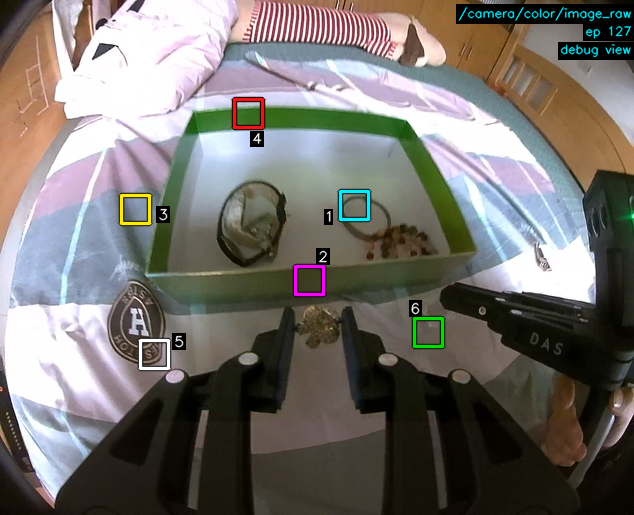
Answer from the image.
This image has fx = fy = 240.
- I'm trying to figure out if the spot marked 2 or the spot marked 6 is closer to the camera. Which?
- The spot marked 2
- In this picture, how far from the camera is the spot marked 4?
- Roughly 24.3 centimetres
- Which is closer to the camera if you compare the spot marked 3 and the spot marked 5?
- The spot marked 5
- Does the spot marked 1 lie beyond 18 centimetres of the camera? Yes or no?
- Yes
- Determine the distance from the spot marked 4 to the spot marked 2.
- Roughly 20.7 centimetres
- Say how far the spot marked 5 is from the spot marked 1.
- Roughly 26.6 centimetres
